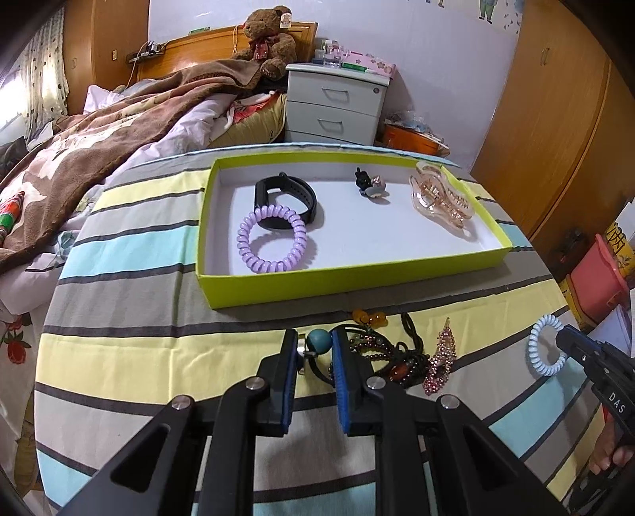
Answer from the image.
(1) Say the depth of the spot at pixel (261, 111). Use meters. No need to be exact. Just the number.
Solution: 0.77
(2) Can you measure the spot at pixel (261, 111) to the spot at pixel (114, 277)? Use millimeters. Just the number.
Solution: 883
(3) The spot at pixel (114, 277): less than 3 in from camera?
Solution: no
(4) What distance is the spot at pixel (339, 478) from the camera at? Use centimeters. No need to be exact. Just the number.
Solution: 10
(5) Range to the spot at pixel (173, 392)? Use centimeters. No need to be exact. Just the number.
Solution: 11
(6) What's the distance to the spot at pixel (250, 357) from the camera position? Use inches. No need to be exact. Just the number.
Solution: 5
